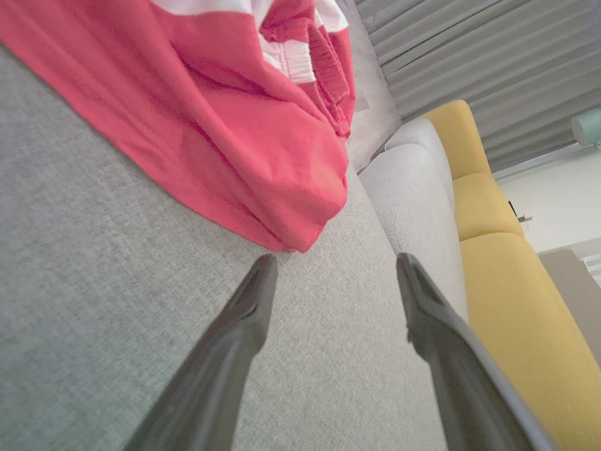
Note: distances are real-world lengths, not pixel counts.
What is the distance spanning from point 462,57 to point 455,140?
1.10 metres

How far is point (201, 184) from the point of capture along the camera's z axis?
0.515ft

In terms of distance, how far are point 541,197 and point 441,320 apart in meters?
2.85

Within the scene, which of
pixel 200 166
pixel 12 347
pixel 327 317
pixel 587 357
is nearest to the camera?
pixel 12 347

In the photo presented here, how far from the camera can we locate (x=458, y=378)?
0.06 metres

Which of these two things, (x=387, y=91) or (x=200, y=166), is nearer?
(x=200, y=166)

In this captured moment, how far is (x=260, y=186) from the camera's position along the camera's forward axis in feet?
0.49

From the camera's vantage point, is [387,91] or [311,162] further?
[387,91]

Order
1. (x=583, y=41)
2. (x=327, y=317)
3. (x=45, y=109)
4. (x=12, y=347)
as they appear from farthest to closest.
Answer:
(x=583, y=41) > (x=327, y=317) > (x=45, y=109) > (x=12, y=347)

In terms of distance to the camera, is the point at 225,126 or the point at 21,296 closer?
the point at 21,296

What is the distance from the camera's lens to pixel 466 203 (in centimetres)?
197.5

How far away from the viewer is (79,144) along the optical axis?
0.13m

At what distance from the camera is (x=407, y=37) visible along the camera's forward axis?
10.064 feet

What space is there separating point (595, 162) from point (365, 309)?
126.45 inches

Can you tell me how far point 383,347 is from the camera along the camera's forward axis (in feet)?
0.88

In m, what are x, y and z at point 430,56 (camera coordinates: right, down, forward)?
(1.333, -1.747, 3.054)

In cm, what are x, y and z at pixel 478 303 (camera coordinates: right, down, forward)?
(68.1, 29.9, 108.8)

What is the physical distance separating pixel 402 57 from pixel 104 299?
370.6 centimetres

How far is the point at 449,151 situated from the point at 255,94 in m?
2.78

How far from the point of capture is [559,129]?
2.85m

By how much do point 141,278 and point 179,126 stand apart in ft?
0.23

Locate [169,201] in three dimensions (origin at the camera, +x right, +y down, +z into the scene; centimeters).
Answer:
(-6.1, -1.1, 15.0)

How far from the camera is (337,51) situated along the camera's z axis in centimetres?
27.0
